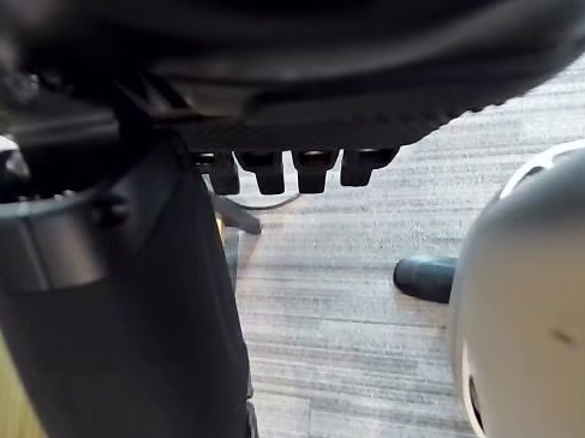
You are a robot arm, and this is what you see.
Weighing point (297, 121) against point (393, 193) for camera distance, the nearer is point (297, 121).
Out of point (342, 225) and point (527, 208), closest to the camera is point (527, 208).
Depth comparison of point (368, 220) and point (535, 233): the farther is point (368, 220).
The depth of point (565, 227) is 14.5 cm.
